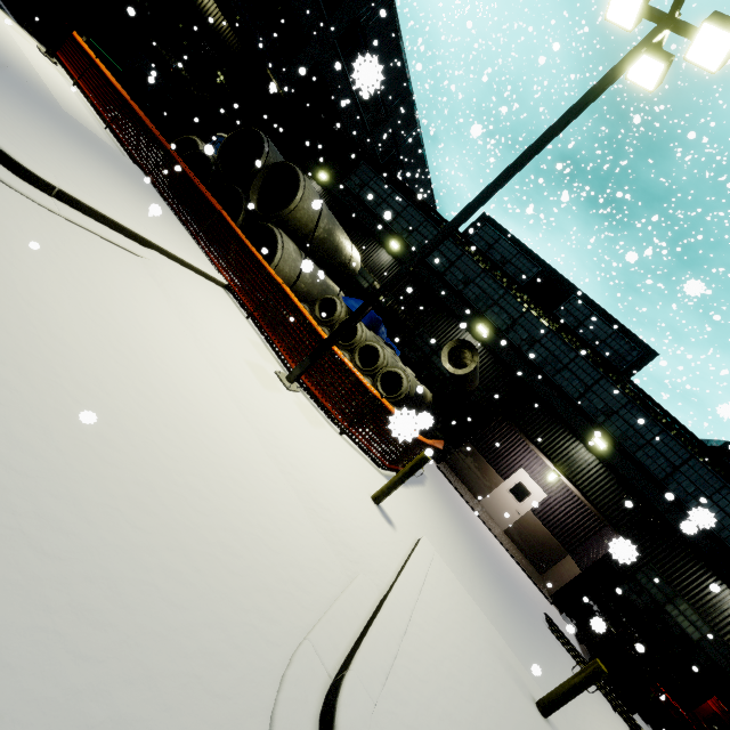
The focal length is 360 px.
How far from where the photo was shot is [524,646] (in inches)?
299

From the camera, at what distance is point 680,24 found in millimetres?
6555

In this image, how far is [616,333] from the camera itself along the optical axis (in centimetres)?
1709

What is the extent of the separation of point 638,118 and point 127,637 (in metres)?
11.4

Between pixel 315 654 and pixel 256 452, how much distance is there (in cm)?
247

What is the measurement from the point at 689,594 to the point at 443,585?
12.2 metres

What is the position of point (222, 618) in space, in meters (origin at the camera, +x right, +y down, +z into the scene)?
(-1.10, 1.97, 2.84)

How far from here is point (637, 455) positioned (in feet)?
44.4

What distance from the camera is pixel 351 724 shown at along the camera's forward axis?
2.70 metres

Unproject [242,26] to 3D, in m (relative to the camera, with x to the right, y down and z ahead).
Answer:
(-5.43, -14.97, 16.16)

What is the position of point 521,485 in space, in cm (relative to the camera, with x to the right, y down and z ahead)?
(697, 535, 1622)

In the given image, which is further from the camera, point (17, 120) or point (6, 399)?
point (17, 120)

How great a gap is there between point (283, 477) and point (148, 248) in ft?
17.6

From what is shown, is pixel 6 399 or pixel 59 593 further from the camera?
pixel 6 399

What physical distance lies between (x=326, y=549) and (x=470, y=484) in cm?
1361

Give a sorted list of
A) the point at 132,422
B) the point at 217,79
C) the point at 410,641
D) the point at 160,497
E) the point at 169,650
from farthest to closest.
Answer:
the point at 217,79 > the point at 410,641 > the point at 132,422 > the point at 160,497 > the point at 169,650

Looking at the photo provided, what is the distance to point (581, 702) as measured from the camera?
7875 millimetres

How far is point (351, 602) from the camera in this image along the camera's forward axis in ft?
13.5

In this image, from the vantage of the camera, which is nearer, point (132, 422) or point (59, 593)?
point (59, 593)

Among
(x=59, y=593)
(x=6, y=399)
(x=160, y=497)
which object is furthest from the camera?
(x=160, y=497)

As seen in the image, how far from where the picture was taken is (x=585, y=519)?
15.2m

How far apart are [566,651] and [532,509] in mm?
6337

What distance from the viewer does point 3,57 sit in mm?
8156
